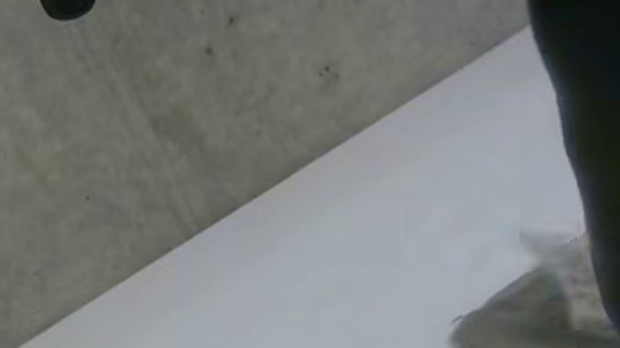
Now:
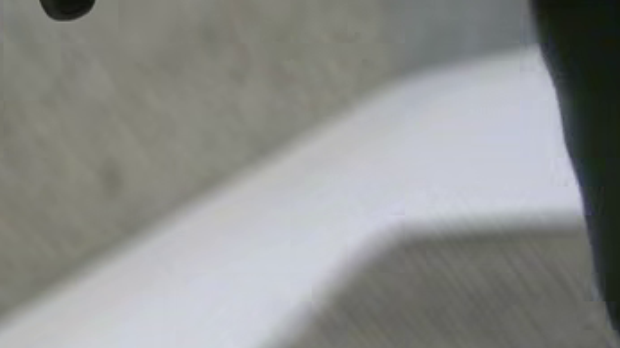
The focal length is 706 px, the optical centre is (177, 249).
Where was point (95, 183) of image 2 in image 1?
[315, 79]
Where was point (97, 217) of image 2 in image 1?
[316, 113]
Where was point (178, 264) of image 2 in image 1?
[412, 149]
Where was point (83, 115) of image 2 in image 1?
[303, 11]
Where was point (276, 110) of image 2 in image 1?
[491, 2]
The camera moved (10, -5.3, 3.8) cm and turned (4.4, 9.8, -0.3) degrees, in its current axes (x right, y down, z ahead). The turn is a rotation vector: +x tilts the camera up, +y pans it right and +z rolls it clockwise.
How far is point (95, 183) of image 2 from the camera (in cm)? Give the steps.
Match in image 1: (315, 79)
Lens distortion: small
Corrected for the turn = (315, 79) rotated by (-4.4, -9.8, 0.3) degrees = (192, 138)
Shift in x = 192 - 95 = 97 px
Pixels from centre = 192 - 177 = 15 px
Depth = (focal length * move right - pixels from centre * move ahead) / shift = (706 * 10 - 15 * 3.8) / 97 = (7060 - 57) / 97 = 7003 / 97 = 72.2 cm
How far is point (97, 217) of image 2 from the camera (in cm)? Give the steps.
Match in image 1: (316, 113)
Lens distortion: small
Corrected for the turn = (316, 113) rotated by (-4.4, -9.8, 0.3) degrees = (193, 171)
Shift in x = 193 - 97 = 96 px
Pixels from centre = 193 - 177 = 16 px
Depth = (focal length * move right - pixels from centre * move ahead) / shift = (706 * 10 - 16 * 3.8) / 96 = (7060 - 60.8) / 96 = 6999.2 / 96 = 72.9 cm
